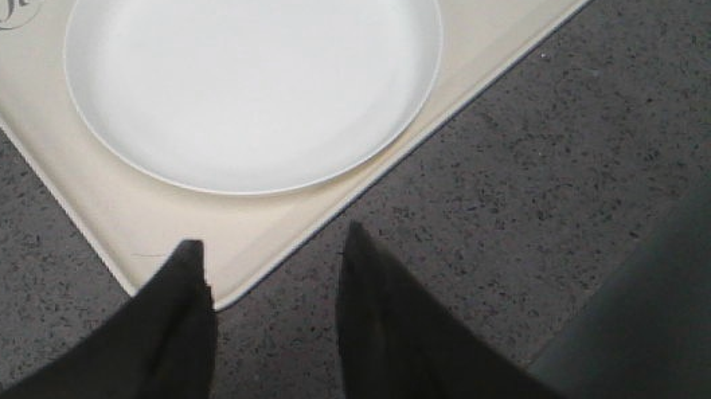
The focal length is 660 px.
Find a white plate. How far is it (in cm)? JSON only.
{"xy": [256, 43], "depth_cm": 34.1}
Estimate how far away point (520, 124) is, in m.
0.312
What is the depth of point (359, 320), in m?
0.112
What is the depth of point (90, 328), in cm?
27.1
